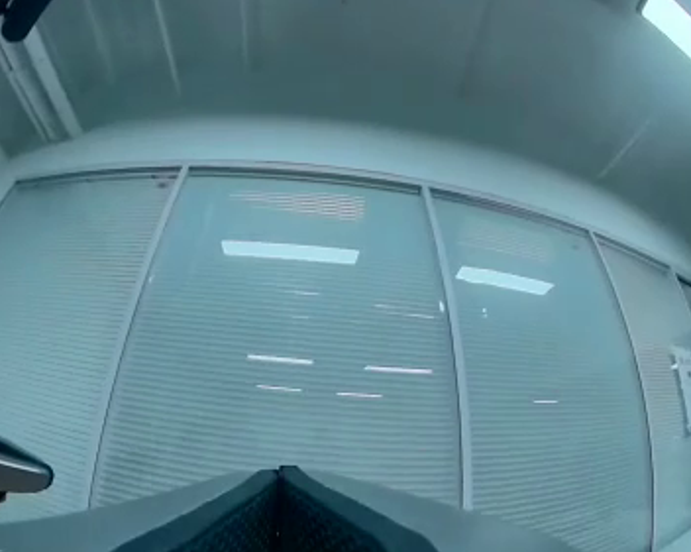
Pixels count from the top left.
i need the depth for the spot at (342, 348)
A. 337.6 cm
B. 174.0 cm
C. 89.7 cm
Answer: C
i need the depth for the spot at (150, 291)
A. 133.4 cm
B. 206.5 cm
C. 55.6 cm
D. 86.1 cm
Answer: D
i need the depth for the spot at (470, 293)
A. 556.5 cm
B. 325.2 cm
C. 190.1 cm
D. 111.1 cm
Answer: D
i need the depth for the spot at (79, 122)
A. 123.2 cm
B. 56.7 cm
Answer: A
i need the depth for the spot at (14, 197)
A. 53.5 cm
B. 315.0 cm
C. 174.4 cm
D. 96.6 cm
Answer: D
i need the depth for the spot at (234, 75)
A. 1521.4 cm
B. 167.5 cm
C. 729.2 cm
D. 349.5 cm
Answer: B
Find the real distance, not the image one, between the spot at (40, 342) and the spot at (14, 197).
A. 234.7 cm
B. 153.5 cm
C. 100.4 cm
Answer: C
